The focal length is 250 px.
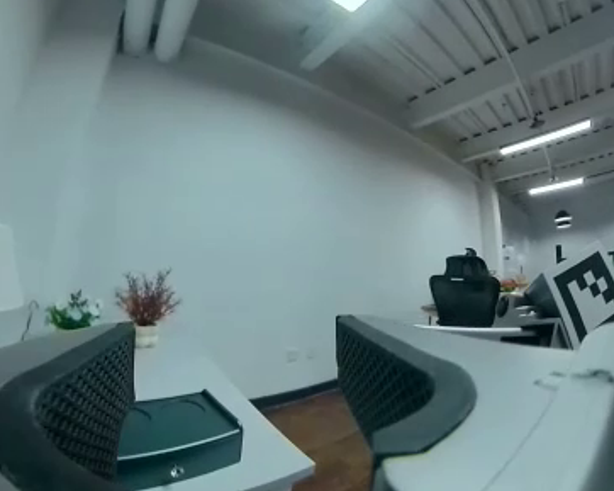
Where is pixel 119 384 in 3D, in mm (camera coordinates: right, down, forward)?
(-59, 52, 70)

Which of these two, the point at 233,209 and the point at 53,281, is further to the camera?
the point at 233,209

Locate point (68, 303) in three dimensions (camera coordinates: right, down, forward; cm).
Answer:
(-65.6, 20.9, 54.2)

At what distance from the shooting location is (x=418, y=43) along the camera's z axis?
5.957 feet

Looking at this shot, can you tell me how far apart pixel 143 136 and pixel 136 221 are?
51.0 centimetres

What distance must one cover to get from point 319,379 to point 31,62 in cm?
282.4

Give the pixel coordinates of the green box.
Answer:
[172, 432]

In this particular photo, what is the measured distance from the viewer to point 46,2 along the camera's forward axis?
0.442 metres

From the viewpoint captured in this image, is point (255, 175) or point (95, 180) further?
point (255, 175)

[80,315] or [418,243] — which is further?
[418,243]

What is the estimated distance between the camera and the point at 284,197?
1.784 meters

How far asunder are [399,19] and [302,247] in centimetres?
191.3

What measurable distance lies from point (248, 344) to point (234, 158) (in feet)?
4.001

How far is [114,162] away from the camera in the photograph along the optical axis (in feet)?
3.547

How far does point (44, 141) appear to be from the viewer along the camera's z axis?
0.702 m

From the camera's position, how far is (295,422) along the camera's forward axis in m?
1.665

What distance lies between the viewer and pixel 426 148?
10.206ft

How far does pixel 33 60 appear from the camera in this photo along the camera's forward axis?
1.823 feet
